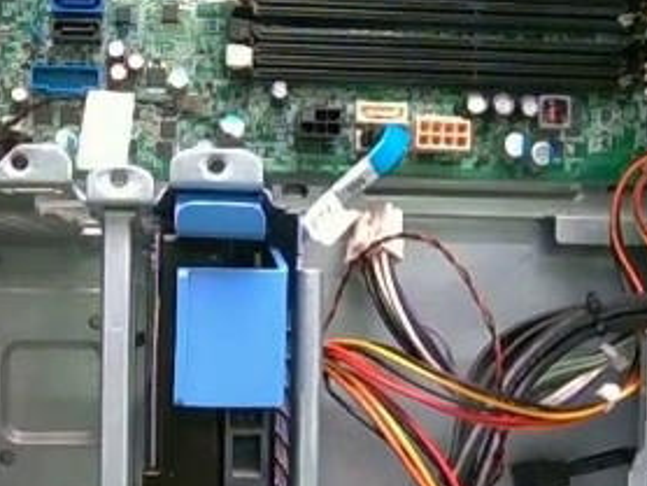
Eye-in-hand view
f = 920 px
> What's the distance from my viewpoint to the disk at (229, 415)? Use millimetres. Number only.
176
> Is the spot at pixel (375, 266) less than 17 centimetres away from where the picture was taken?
No
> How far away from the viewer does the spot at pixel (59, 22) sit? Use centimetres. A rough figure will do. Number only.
30
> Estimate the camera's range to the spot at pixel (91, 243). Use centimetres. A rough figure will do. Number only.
32
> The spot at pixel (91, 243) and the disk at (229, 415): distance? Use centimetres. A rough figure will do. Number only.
16
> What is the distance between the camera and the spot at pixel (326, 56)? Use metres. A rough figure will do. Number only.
0.32
